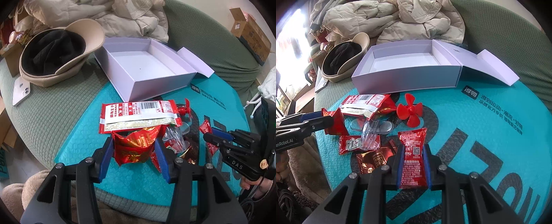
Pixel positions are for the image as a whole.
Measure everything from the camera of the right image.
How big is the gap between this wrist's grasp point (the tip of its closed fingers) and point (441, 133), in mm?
57

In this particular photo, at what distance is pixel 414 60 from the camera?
0.304 m

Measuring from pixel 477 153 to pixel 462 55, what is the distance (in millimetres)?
248

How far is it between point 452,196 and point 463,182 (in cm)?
2.1

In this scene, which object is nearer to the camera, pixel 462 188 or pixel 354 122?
pixel 462 188

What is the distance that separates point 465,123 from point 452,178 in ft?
0.426

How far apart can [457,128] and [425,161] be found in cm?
9.9

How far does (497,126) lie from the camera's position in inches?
6.21

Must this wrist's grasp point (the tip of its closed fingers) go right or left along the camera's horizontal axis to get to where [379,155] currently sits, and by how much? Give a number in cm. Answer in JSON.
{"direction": "left", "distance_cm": 4.8}

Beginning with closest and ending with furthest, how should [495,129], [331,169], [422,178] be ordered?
1. [422,178]
2. [331,169]
3. [495,129]

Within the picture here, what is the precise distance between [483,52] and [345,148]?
1.865 ft

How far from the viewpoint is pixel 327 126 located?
0.126 meters

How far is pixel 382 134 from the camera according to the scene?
0.163 m

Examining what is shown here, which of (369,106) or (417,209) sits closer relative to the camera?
(417,209)

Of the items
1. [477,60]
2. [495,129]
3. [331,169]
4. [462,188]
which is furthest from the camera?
[477,60]

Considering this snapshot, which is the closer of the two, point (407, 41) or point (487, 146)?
point (487, 146)

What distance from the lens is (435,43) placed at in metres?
0.282

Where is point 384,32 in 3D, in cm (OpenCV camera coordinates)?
(-14.1, -42.2, 37.1)

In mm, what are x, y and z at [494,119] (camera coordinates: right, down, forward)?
(165, 1, 166)

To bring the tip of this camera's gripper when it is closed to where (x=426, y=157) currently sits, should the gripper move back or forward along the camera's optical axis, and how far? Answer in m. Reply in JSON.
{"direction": "back", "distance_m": 0.039}

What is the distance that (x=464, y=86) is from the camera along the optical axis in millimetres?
224

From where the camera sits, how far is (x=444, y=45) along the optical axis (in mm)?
264

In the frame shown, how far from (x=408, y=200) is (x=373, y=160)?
0.239 ft

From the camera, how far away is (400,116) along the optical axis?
6.04 inches

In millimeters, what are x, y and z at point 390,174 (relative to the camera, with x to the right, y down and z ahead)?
(-17, 41, 70)

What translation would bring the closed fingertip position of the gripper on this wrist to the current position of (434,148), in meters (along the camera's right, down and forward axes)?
(0.031, 0.007, 0.020)

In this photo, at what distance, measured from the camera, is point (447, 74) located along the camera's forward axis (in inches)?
7.48
